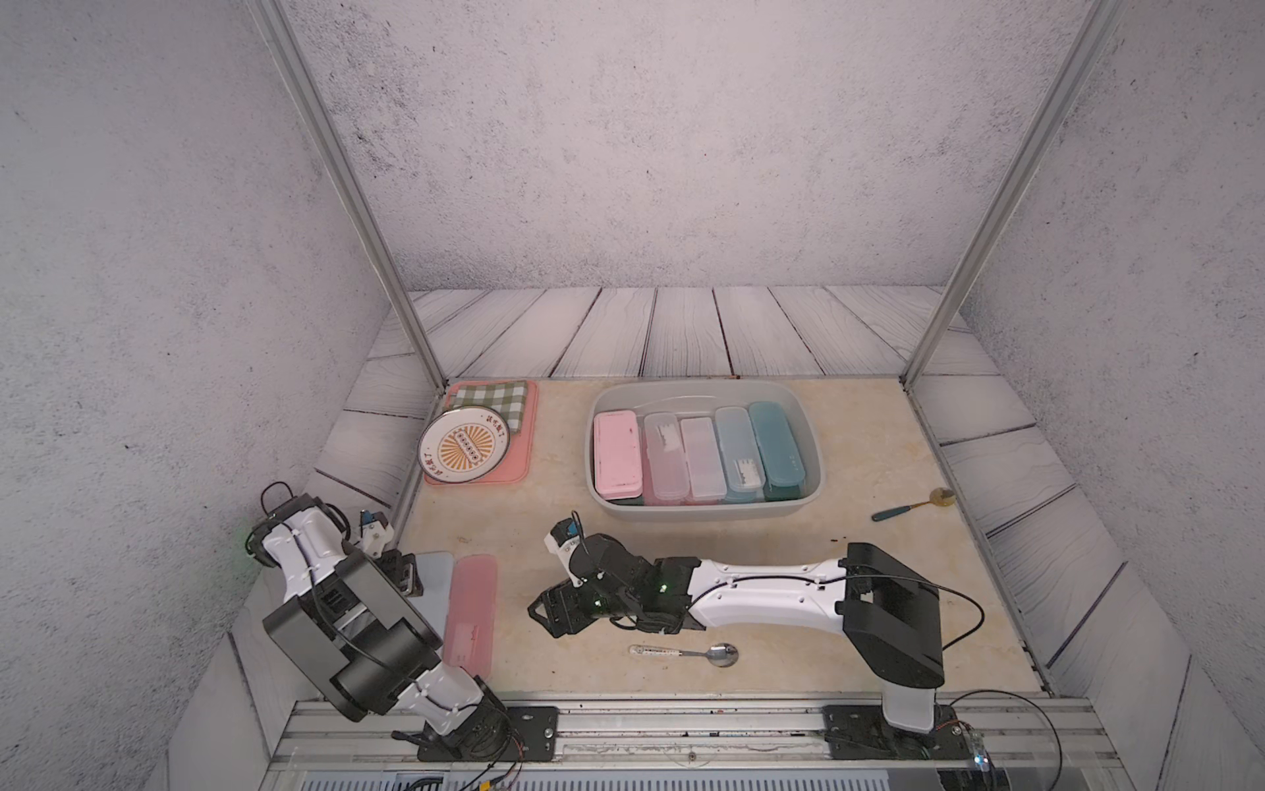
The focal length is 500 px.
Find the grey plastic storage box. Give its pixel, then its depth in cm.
(689, 400), 114.0 cm
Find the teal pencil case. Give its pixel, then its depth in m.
(782, 472), 1.011 m
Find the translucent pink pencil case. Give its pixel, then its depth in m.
(707, 482), 0.993 m
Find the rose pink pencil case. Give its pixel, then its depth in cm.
(470, 625), 83.6 cm
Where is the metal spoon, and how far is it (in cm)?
(720, 653), 80.6 cm
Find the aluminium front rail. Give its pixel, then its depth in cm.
(1004, 736), 75.3 cm
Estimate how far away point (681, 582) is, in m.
0.59
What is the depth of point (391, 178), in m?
0.90
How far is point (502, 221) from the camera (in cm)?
96.8
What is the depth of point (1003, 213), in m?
0.92
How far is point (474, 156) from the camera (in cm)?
87.4
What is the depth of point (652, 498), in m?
0.99
